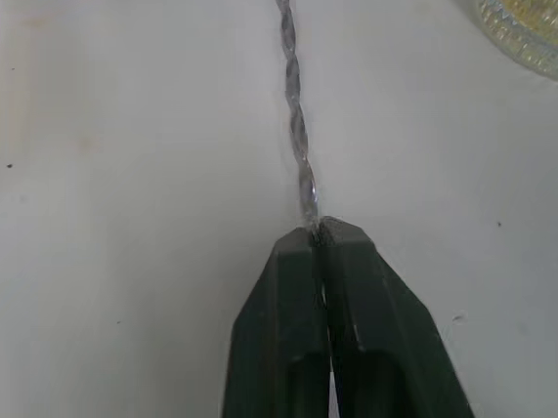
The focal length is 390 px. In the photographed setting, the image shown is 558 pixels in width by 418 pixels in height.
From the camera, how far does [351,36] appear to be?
0.13 meters

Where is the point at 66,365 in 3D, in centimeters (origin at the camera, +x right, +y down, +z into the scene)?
(-5.3, 3.9, 9.7)

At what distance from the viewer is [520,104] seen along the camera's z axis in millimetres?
123

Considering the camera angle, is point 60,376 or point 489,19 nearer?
point 60,376

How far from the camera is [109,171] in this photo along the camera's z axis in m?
0.12

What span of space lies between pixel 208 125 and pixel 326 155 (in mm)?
38

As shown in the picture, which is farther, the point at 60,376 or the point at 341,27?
the point at 341,27

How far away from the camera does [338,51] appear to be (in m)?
0.13

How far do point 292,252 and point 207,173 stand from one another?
0.05 meters

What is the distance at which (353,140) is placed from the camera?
0.380ft

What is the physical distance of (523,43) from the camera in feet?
0.40

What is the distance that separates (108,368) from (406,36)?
13.8 centimetres

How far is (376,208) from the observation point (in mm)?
107

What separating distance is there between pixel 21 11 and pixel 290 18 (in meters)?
0.11

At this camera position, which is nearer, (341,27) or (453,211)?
(453,211)

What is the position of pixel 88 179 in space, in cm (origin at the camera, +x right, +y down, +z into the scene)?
(-5.8, -0.9, 11.8)

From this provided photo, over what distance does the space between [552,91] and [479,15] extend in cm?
3.7

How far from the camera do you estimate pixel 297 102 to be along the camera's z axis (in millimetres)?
122

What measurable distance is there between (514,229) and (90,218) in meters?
0.12

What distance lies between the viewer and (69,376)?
0.10m

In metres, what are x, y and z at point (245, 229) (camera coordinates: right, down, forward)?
(-0.009, 0.006, 0.107)
